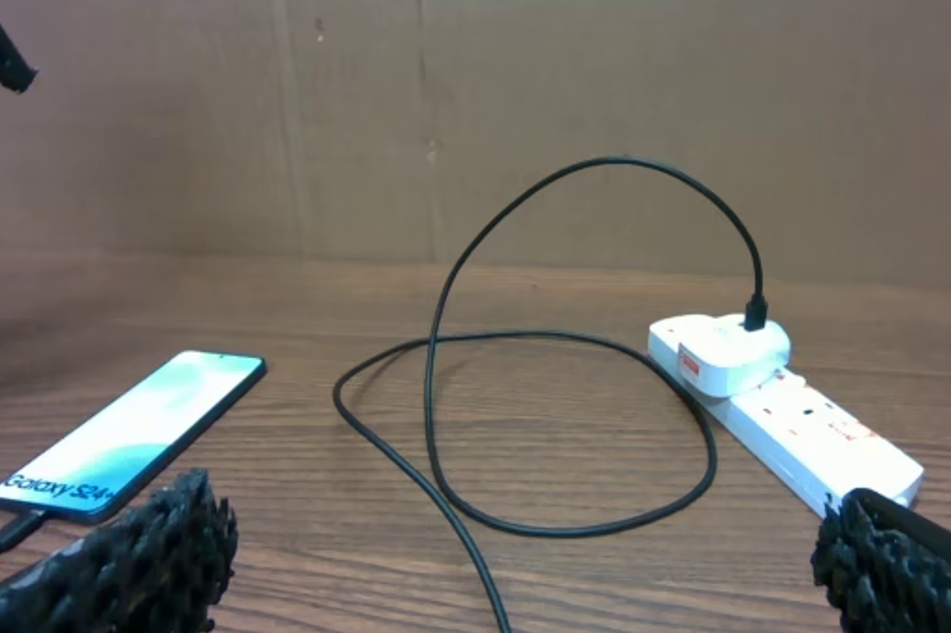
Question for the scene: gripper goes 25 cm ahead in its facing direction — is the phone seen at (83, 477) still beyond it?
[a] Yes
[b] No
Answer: [b] No
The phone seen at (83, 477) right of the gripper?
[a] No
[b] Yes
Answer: [a] No
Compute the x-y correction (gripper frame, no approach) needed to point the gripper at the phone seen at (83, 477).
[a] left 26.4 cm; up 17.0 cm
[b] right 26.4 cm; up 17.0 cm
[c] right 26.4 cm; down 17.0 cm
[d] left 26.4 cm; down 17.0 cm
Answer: [d] left 26.4 cm; down 17.0 cm
